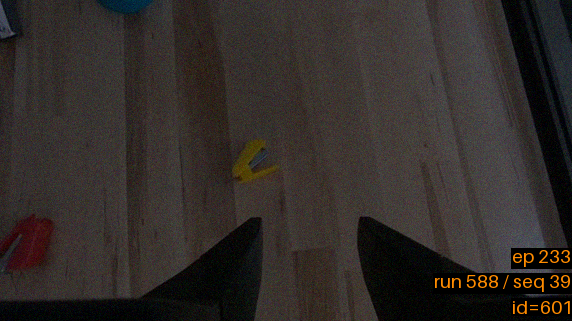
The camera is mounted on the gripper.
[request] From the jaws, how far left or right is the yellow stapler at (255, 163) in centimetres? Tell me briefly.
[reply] Around 3.7cm left.
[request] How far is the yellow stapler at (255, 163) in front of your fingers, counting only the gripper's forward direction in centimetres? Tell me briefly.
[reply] Approx. 16.1cm.
